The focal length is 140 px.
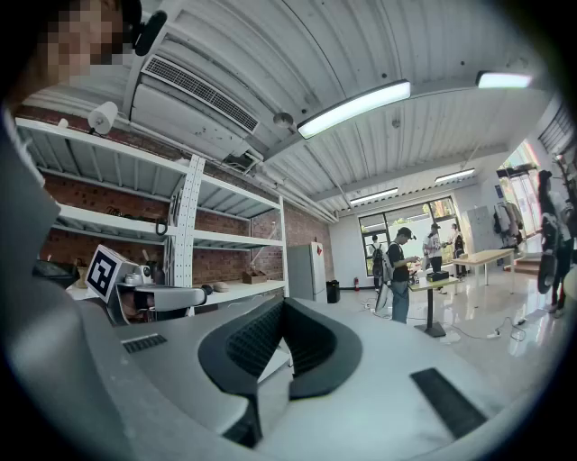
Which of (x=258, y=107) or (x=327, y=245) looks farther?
(x=327, y=245)

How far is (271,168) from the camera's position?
7.483 ft

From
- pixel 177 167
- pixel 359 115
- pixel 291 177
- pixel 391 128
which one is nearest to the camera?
pixel 177 167

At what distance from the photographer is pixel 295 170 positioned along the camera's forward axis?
241.7 cm

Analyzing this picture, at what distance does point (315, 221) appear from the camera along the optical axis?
13.241 feet

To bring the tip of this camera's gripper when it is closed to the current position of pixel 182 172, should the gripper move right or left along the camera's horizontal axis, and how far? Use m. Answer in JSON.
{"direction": "left", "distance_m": 0.651}

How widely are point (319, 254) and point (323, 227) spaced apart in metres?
2.322

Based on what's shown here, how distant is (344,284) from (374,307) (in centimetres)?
195.1

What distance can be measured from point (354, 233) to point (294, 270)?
128.05 inches

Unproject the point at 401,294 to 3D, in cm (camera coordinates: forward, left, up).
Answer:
(128.9, -146.0, -83.3)

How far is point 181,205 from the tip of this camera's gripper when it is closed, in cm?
86.2

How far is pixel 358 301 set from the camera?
2.940 meters

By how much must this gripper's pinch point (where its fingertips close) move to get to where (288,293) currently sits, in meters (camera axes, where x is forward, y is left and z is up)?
(1.199, -0.036, -0.606)

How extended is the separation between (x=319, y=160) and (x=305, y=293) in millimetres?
2220

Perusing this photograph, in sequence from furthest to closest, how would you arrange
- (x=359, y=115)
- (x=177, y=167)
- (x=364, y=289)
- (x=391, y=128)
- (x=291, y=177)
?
(x=364, y=289) → (x=291, y=177) → (x=391, y=128) → (x=359, y=115) → (x=177, y=167)

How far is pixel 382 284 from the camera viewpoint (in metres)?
1.517

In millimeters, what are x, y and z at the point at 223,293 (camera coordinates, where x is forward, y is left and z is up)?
(810, 415, -438)

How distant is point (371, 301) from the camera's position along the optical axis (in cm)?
273.2

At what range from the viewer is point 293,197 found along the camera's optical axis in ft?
8.612

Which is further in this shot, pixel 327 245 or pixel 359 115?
pixel 327 245

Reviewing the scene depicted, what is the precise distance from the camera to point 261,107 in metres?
1.206

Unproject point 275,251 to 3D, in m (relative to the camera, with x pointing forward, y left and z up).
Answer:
(2.280, 0.166, -0.393)

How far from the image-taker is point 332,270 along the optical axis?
4.438 meters

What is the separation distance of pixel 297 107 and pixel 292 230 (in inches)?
84.54

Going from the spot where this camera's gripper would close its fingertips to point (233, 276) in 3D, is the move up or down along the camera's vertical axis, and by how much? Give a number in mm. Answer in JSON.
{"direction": "down", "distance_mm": 538}

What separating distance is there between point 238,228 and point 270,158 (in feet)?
3.544

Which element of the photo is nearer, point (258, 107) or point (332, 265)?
point (258, 107)
